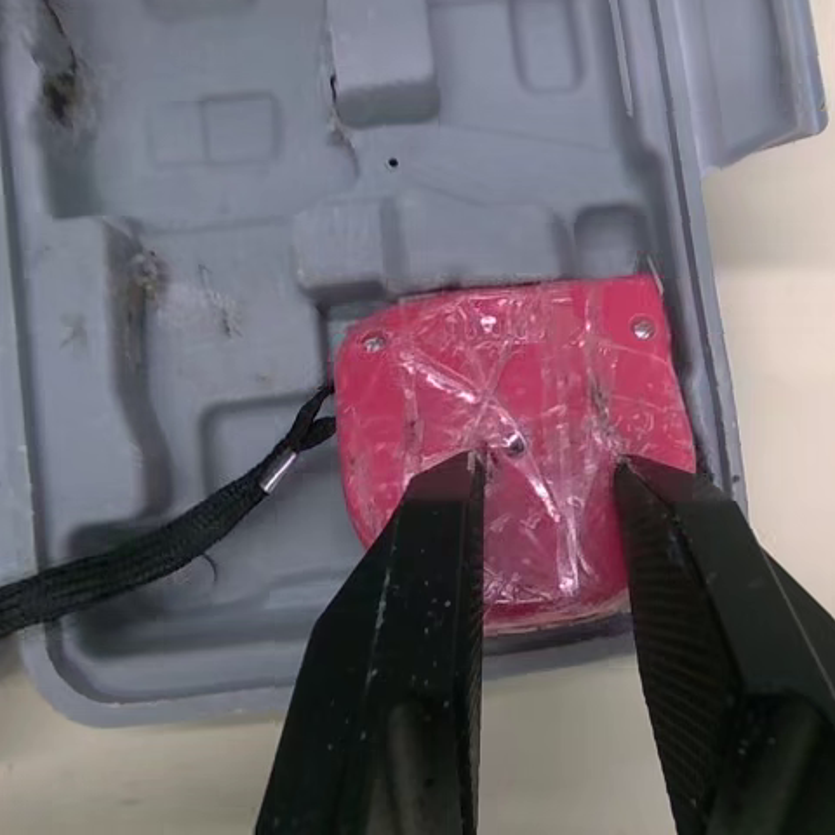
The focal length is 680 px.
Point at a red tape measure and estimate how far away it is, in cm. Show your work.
Location: (498, 381)
Edge pixels: (343, 484), (690, 434)
Size in the image = √((690 - 343)² + (484 - 434)²) = 351 px
True size ≈ 5.5 cm
Depth = focal length × true size / size in the image = 680 × 5.5 / 351 = 10.7 cm
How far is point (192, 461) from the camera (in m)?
0.123
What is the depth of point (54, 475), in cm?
11.2
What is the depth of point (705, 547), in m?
0.070
